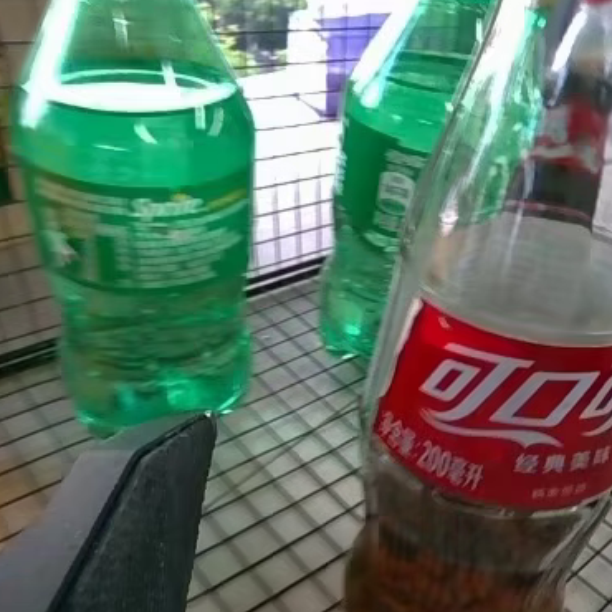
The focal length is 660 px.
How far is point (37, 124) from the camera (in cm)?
15.3
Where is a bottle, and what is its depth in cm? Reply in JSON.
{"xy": [134, 123], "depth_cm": 15.5}
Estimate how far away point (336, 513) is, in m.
0.212
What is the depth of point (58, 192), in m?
0.159
